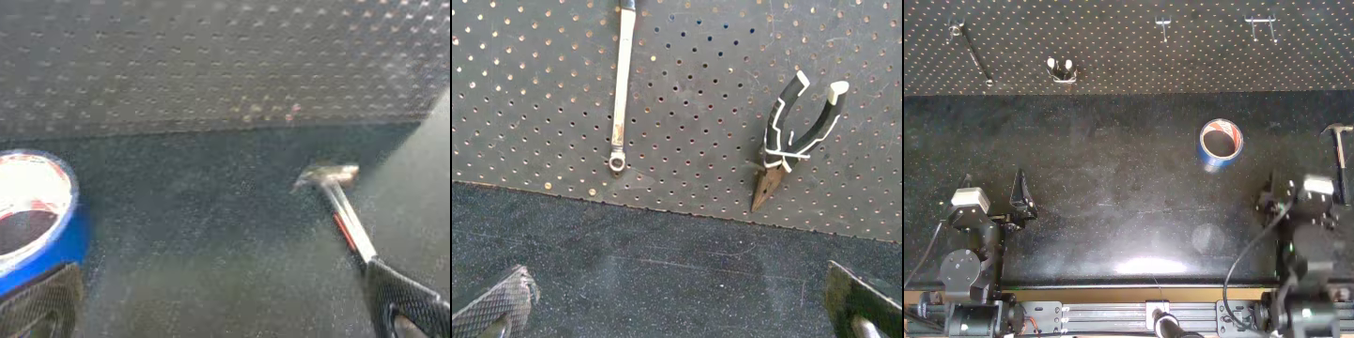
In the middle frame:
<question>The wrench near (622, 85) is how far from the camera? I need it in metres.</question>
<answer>Approximately 0.302m.</answer>
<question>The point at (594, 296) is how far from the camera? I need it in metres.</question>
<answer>Approximately 0.253m.</answer>
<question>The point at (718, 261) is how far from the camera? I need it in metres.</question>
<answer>Approximately 0.308m.</answer>
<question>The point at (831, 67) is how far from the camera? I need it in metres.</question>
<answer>Approximately 0.302m.</answer>
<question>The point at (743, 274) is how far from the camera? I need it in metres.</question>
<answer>Approximately 0.299m.</answer>
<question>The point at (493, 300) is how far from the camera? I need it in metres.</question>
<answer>Approximately 0.078m.</answer>
